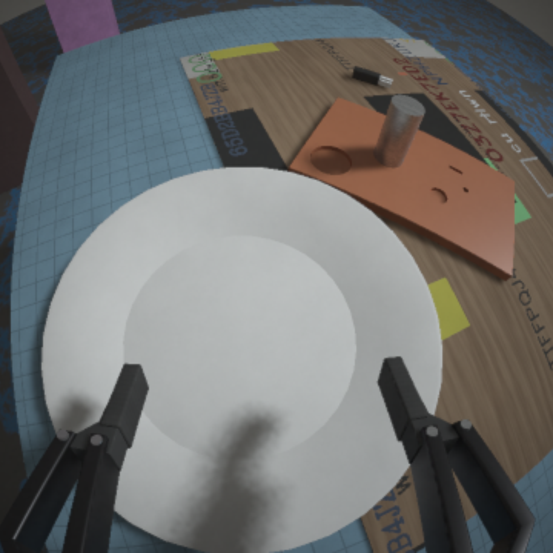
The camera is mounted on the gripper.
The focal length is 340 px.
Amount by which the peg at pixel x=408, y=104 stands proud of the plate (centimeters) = 6
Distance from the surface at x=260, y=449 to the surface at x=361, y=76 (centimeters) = 38
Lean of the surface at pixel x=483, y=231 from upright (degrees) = 90
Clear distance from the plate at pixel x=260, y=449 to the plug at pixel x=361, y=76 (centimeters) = 20
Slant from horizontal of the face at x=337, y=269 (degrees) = 17
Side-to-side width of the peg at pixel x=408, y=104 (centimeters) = 3
